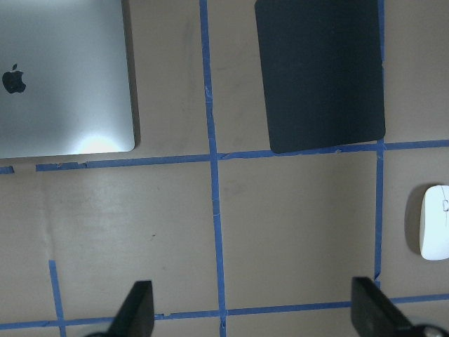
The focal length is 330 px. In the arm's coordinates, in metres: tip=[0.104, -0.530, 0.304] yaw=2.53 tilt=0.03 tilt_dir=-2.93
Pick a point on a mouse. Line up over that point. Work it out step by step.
Mouse: pixel (435, 222)
Where the gripper would land: (230, 189)
Gap right in the image ≈ 0.294 m
Gap up in the image ≈ -0.053 m
Image right, in the arm's axes = (cos(yaw), sin(yaw)) = (cos(2.53), sin(2.53)) = (-0.819, 0.574)
Image up, in the arm's axes = (-sin(yaw), cos(yaw)) = (-0.574, -0.819)
Move = gap right × image right + gap up × image up = 0.294 × (-0.819, 0.574) + (-0.053) × (-0.574, -0.819) = (-0.210, 0.212) m
Target = tip + move = (0.104, -0.530) + (-0.210, 0.212) = (-0.106, -0.318) m
Distance to move = √((-0.210)² + 0.212²) = 0.298 m
Already lined up (within 0.02 m)? 0.298 ≥ 0.02, so no
